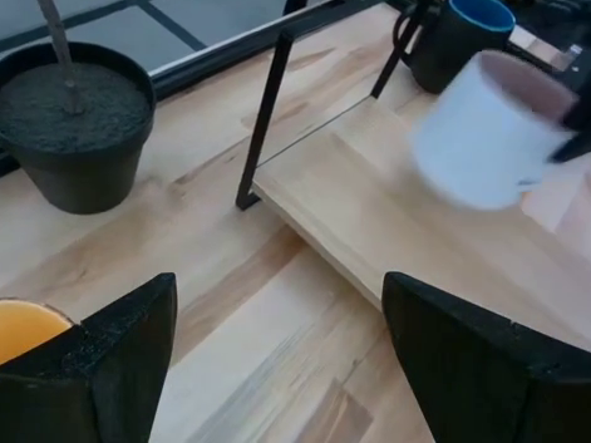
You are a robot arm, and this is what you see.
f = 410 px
Question: What width must the gripper clear to close on the white mug at (487, 136)?
Answer: Approximately 9 centimetres.

Question: Tell me the distance from the camera to the dark blue mug at (468, 28).
Answer: Approximately 47 centimetres.

